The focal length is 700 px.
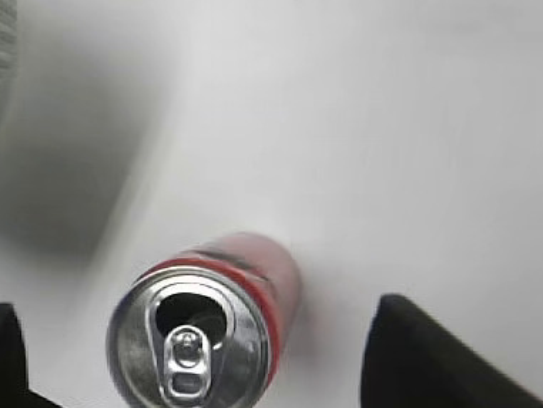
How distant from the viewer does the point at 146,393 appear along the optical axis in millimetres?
233

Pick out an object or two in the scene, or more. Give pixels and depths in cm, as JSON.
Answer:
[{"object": "can", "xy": [188, 348], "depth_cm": 22.9}]

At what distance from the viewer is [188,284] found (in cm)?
23.3

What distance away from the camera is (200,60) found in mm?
371

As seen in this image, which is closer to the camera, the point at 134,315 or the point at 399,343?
the point at 399,343

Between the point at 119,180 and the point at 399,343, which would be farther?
the point at 119,180

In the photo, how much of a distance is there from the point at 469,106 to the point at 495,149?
2.4 cm

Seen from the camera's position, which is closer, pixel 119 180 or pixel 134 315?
pixel 134 315

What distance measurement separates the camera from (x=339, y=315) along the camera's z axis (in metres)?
0.36

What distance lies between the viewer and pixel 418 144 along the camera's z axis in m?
0.36

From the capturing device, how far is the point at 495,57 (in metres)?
0.35

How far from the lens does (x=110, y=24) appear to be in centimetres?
37.7

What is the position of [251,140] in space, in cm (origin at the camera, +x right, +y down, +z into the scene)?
(-1.1, -3.3, 36.8)

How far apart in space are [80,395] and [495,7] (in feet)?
0.97

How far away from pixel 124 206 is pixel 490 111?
0.19 m

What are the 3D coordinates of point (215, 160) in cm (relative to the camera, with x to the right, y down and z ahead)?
(-3.0, -2.3, 37.1)

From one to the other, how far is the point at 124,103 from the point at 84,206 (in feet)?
0.20

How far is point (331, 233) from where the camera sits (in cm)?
36.4
